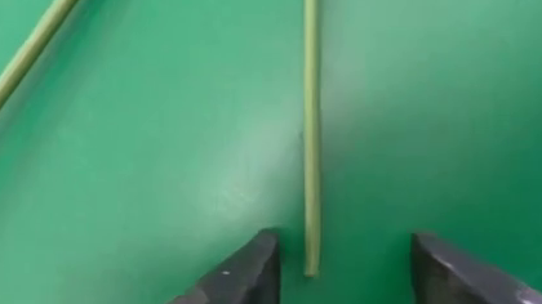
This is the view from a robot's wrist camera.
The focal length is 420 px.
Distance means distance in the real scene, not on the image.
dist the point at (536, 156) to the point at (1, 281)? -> 144 mm
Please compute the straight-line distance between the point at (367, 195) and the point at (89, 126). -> 75 mm
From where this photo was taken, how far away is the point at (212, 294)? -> 71 mm
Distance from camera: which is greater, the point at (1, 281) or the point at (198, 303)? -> the point at (1, 281)
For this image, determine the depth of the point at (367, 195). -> 105 mm
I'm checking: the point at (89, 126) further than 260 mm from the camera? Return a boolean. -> false
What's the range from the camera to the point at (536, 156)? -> 100 mm
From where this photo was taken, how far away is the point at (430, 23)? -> 106 mm
